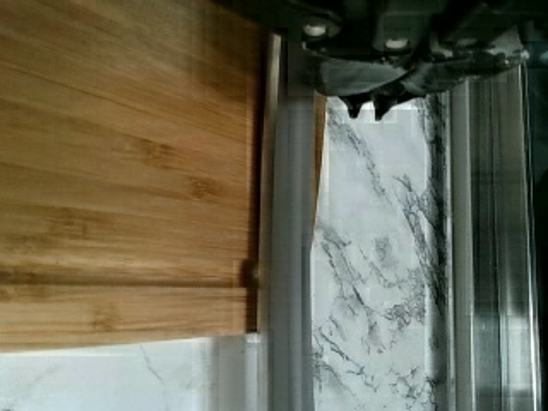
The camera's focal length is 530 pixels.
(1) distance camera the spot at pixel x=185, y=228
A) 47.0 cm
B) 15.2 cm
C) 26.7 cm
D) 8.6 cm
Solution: B
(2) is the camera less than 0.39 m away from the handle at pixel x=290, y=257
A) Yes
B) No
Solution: A
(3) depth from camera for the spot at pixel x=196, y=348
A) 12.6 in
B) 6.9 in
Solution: B
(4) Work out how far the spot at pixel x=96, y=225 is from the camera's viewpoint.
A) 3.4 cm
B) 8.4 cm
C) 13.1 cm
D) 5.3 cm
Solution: C
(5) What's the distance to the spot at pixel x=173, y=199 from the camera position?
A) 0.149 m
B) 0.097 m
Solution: A
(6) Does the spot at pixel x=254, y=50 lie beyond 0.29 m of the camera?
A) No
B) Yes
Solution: A
